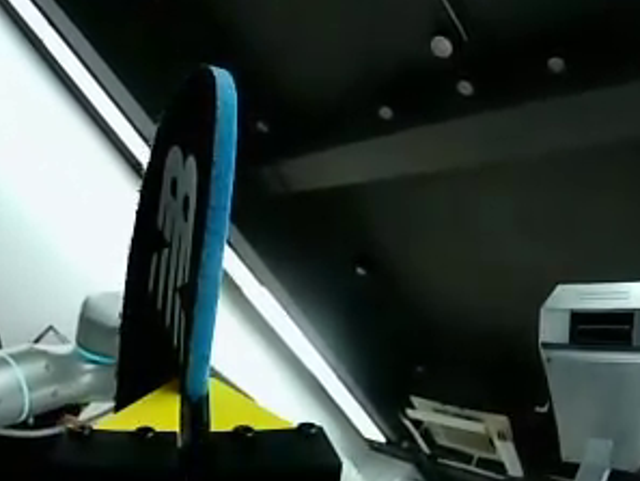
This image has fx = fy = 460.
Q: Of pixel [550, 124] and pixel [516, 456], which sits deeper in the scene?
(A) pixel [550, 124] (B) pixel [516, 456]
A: B
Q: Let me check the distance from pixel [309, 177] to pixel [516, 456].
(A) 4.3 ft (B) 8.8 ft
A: B
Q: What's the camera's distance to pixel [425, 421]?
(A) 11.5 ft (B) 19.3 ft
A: A
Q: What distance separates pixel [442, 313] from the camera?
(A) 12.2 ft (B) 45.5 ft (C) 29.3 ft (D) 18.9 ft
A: A
